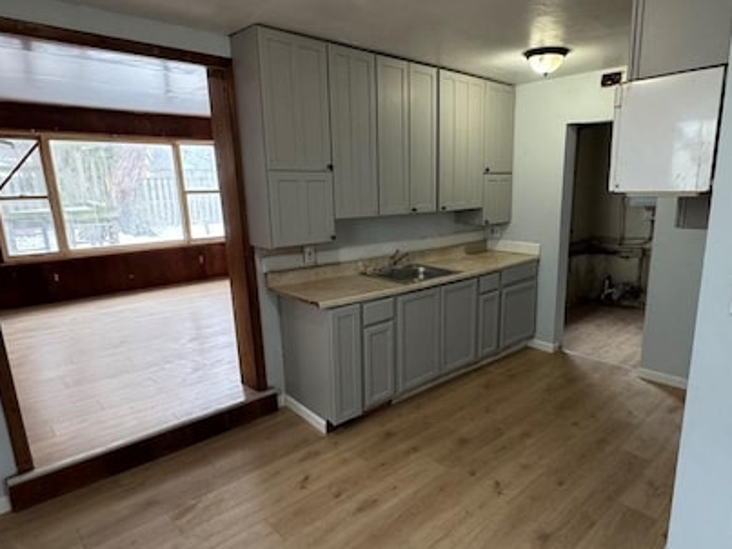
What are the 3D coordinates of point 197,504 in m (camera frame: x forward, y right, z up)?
(2.42, -0.84, -1.18)

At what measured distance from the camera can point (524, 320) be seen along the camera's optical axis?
4.24 meters

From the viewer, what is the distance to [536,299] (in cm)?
431

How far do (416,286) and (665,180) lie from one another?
180 cm

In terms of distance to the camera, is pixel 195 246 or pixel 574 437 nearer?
pixel 574 437

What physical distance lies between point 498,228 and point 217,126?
9.06 feet

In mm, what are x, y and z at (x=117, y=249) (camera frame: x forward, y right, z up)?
(7007, -3464, 325)

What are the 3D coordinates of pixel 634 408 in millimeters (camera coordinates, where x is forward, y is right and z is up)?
(3094, 1915, -949)

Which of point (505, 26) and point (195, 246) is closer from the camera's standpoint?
point (505, 26)

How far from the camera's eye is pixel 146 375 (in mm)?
3934

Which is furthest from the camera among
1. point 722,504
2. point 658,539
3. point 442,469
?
point 442,469

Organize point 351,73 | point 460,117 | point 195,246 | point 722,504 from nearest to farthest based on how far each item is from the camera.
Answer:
point 722,504
point 351,73
point 460,117
point 195,246

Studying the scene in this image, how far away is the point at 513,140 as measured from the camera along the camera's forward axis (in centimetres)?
432

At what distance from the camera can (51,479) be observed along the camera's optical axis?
2558 millimetres

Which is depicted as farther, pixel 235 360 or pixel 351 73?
pixel 235 360

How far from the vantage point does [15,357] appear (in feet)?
14.9

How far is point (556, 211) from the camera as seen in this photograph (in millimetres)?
4067

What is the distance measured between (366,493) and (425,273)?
6.09ft

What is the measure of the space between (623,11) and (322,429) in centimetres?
295

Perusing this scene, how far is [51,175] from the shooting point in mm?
6483

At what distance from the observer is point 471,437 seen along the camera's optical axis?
287 cm

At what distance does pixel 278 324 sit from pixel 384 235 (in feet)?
3.83

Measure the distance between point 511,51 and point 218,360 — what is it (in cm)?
336
